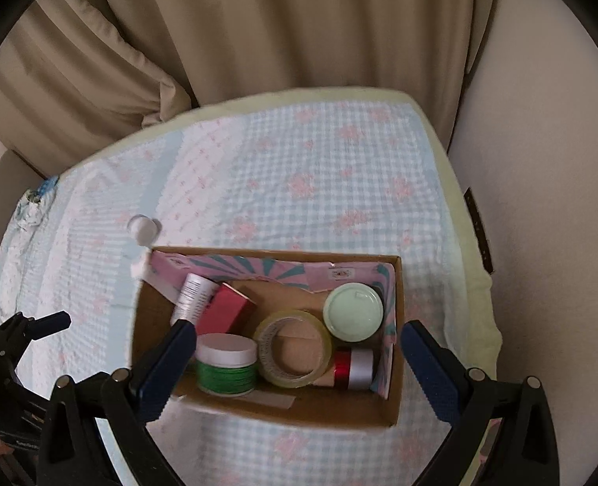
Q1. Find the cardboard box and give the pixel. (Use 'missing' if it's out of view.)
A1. (280, 411)

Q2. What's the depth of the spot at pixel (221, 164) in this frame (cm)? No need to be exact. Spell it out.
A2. Forty-five centimetres.

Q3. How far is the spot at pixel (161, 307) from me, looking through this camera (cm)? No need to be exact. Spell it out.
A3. Twenty-eight centimetres.

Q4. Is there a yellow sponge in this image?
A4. No.

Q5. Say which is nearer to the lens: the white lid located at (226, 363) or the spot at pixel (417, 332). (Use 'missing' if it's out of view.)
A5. The spot at pixel (417, 332).

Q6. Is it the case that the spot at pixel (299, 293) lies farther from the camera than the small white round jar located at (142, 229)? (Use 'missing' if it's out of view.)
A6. No.

